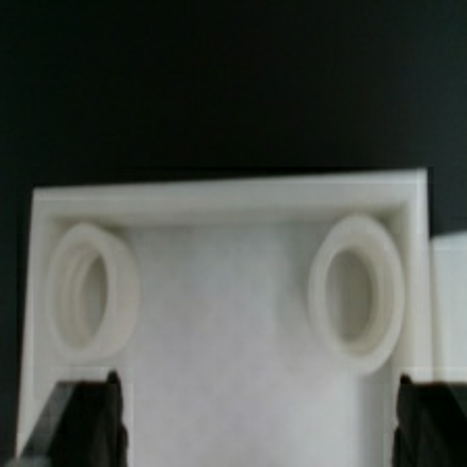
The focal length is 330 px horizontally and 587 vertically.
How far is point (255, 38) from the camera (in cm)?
16.9
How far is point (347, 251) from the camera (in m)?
0.15
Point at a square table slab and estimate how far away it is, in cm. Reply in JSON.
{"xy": [230, 251], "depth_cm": 16.0}
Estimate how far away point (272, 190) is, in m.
0.13
